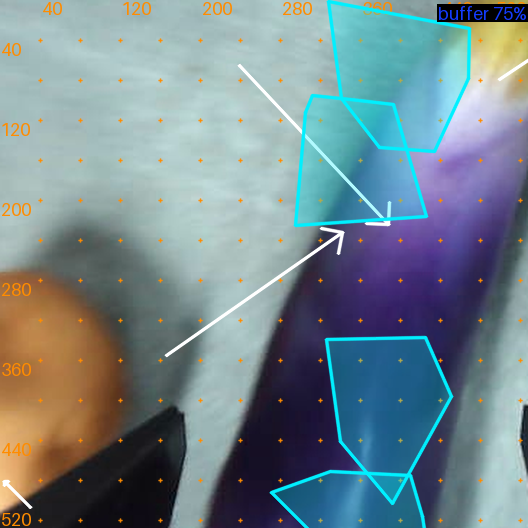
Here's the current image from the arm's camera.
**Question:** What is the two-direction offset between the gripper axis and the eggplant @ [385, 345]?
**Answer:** Right: 0.4 cm, up: 2.1 cm

